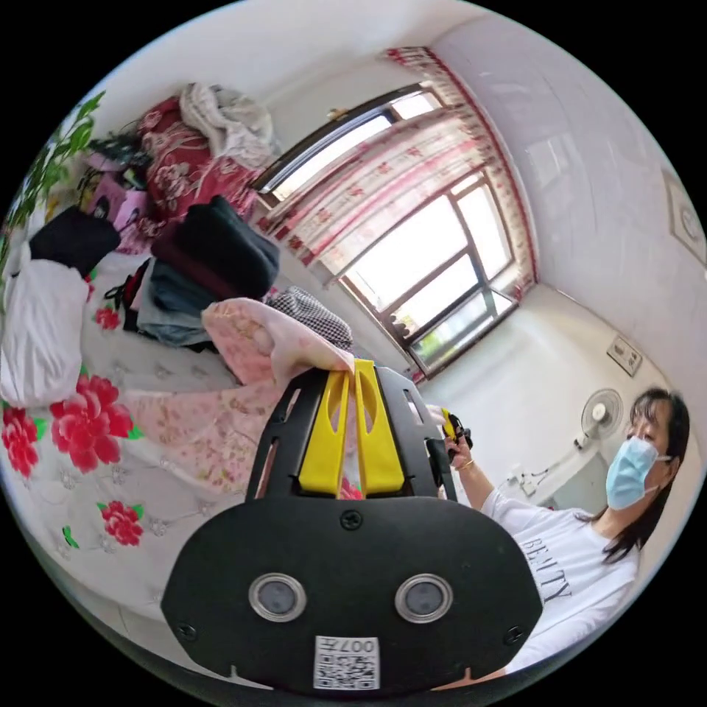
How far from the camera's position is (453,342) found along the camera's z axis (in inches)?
93.21

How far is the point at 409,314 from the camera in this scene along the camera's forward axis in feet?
7.403

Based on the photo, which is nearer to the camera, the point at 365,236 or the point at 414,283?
the point at 365,236

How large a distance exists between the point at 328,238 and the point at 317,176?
18.72 inches

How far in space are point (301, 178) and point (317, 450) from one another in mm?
1816

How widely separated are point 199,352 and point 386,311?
6.193ft

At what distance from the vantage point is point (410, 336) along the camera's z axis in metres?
2.427

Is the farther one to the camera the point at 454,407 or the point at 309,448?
the point at 454,407

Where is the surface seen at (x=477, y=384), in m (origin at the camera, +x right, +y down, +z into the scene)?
(1.312, 0.261, 2.022)

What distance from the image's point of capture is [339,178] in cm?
113.7

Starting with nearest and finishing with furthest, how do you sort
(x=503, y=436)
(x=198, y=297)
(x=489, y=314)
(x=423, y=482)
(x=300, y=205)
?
1. (x=423, y=482)
2. (x=198, y=297)
3. (x=300, y=205)
4. (x=503, y=436)
5. (x=489, y=314)

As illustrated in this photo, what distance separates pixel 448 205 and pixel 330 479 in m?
2.282

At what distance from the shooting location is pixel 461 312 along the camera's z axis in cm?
224.9

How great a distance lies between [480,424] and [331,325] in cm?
196.8

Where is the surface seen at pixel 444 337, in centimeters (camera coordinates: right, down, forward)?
(107.4, -27.1, 239.7)

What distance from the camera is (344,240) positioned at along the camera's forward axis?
1432mm

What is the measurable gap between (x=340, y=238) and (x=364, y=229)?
0.198m

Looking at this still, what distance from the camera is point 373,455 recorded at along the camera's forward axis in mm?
70

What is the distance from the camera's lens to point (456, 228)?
170.5 centimetres

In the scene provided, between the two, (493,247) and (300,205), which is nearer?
(300,205)

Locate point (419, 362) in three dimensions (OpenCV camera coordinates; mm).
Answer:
(732, 32, 2350)

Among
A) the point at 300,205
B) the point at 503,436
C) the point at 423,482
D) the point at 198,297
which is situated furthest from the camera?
the point at 503,436

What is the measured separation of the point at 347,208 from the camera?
128.3 centimetres
